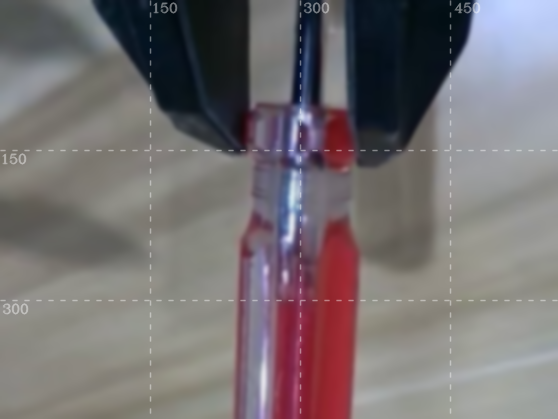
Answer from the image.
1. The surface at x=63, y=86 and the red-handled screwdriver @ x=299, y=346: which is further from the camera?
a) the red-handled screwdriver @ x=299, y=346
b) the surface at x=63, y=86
b)
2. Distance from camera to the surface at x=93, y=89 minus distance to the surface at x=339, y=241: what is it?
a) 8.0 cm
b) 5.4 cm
a)
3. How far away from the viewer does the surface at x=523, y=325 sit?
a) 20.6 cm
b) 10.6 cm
a)
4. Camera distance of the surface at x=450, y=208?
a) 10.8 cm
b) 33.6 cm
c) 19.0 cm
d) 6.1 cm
c)
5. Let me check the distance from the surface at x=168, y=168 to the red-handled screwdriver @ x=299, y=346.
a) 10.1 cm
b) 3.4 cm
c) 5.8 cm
a)
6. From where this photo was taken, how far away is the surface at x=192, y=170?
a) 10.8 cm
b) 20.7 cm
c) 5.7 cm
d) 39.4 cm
b)
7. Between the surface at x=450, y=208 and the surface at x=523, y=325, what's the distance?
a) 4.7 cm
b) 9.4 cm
a)
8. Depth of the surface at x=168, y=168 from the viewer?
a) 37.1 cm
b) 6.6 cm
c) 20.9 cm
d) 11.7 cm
c)
